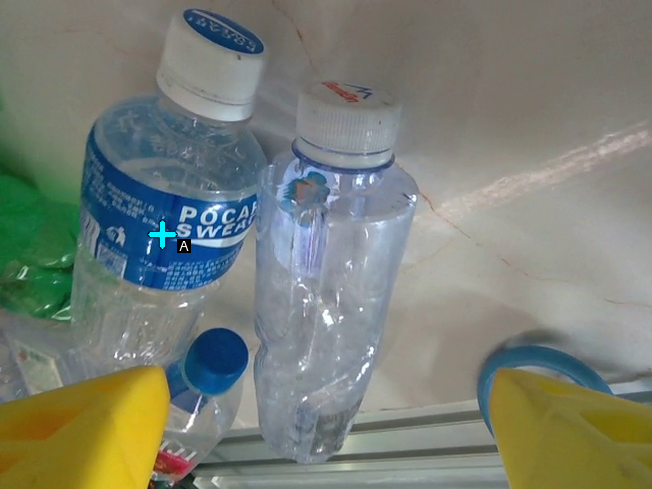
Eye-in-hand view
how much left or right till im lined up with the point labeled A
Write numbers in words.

Left: six centimetres.

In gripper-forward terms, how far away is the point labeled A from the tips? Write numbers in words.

Five centimetres.

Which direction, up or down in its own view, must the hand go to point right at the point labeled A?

Up.

